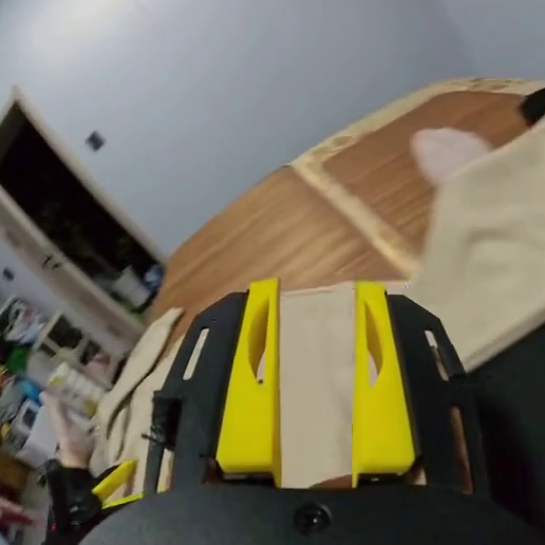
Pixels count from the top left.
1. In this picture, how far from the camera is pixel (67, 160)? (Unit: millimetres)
I'd estimate 1858 mm.
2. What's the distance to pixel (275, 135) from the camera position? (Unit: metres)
Looks like 1.867 m.
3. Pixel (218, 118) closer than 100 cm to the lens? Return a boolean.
false
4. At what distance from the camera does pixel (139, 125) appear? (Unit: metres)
Approximately 1.778 m.
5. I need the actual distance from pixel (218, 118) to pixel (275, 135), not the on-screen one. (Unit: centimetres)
Around 38.6 cm, point to point.
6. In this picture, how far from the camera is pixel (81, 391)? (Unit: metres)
That's 2.147 m.
